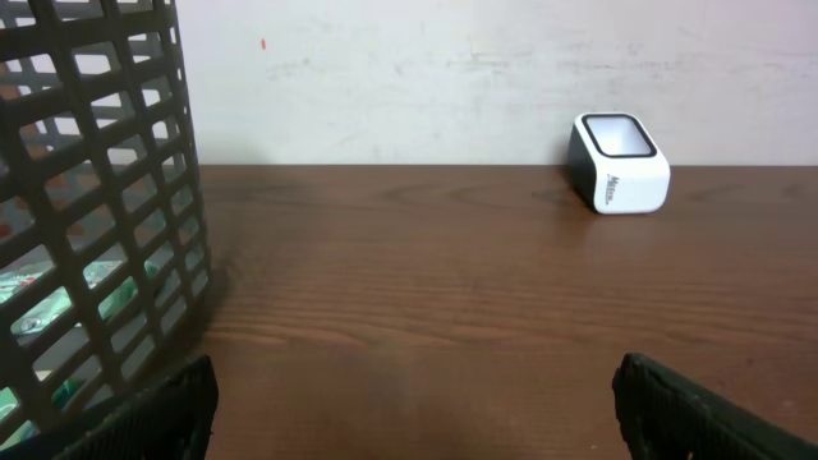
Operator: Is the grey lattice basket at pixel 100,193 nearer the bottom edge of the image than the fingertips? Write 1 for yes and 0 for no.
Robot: 0
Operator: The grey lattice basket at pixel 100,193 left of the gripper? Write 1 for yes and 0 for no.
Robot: 1
